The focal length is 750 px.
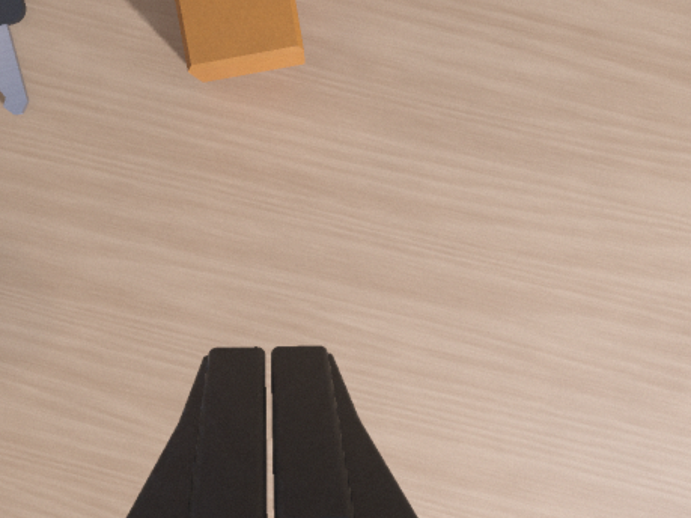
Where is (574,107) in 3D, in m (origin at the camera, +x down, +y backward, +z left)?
(-0.043, -0.219, -0.065)

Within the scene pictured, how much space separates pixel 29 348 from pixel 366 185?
0.11m

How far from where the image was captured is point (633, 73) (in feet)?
0.72

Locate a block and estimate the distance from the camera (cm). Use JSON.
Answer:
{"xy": [237, 6], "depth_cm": 18.2}

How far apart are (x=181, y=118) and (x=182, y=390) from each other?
8.1cm

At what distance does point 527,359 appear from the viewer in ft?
0.75

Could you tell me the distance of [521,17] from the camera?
21.5 centimetres

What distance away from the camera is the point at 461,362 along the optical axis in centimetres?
22.8

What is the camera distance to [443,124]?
0.22m

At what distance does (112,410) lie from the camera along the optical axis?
8.87 inches

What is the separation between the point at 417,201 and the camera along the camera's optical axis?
221 mm

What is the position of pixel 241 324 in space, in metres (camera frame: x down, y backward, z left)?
(0.019, -0.223, 0.031)

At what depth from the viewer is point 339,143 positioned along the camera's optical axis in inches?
8.57
